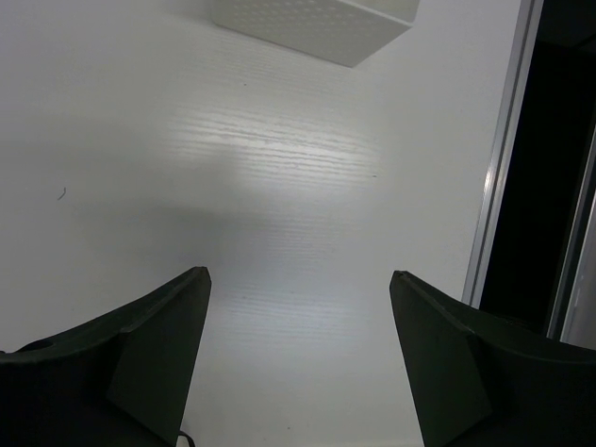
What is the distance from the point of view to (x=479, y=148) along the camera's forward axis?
1.132 ft

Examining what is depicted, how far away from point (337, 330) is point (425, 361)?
0.247 m

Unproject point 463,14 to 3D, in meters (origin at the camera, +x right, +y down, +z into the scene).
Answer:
(0.145, -0.182, 0.320)

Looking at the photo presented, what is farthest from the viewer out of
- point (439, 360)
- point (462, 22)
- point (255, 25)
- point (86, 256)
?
point (462, 22)

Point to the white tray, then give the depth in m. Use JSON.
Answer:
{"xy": [316, 24], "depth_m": 0.242}

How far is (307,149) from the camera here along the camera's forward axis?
12.33 inches

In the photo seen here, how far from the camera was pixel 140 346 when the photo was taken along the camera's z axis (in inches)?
3.43

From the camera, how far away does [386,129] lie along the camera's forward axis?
0.324m

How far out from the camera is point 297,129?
0.309 meters

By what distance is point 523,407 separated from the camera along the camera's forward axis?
0.060 metres

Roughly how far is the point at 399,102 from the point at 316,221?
0.415ft

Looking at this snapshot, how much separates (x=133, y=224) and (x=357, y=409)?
27.5 cm

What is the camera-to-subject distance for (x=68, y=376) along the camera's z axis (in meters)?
0.061

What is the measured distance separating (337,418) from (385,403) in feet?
0.169

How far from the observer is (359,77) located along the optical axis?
31.2cm

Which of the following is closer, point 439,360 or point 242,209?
point 439,360

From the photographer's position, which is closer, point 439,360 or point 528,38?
point 439,360

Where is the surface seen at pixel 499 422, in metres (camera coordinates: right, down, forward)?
(0.038, 0.037, 0.068)
